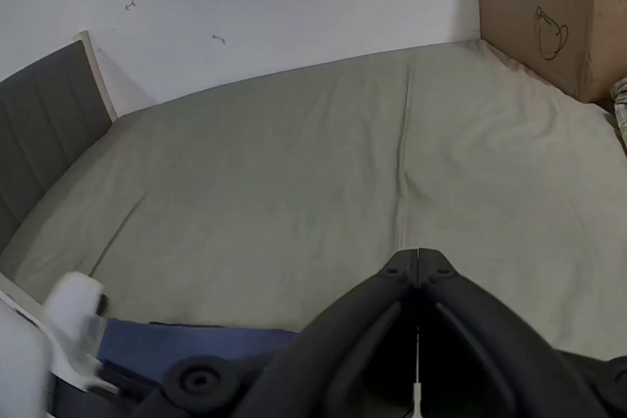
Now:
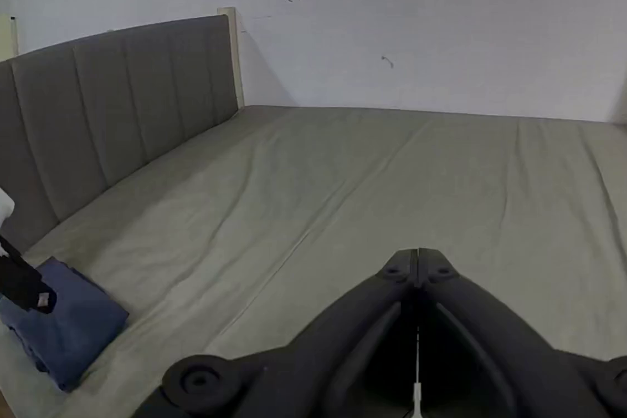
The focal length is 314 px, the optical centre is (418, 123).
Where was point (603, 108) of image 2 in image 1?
[443, 30]
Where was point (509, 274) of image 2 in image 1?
[273, 201]
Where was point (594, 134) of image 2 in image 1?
[425, 56]
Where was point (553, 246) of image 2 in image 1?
[325, 168]
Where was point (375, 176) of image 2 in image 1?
[197, 144]
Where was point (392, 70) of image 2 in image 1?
[225, 45]
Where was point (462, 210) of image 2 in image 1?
[255, 154]
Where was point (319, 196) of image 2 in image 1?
[150, 174]
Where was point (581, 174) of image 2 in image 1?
[388, 95]
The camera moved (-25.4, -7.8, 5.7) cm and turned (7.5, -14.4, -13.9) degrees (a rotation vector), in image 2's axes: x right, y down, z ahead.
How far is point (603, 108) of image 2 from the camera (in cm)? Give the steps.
Same point in image 1: (443, 30)
Lens distortion: too large to triangulate
Depth by eye ≈ 100.8 cm
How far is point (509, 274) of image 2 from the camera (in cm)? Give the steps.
Same point in image 1: (273, 201)
Lens distortion: too large to triangulate
Depth by eye ≈ 38.6 cm
